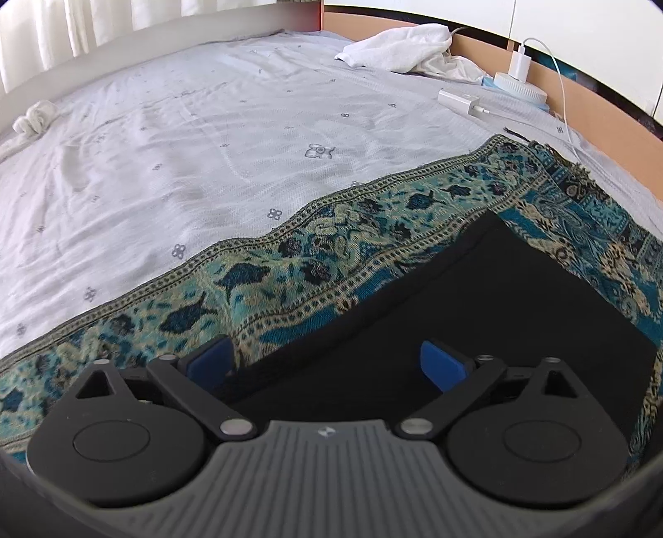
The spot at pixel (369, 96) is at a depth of 42.3 cm.
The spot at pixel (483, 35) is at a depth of 54.1 cm.
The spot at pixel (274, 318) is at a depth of 17.9 cm.
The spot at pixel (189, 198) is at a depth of 25.7 cm.
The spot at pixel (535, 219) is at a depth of 24.2 cm.
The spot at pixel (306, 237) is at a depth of 22.2 cm.
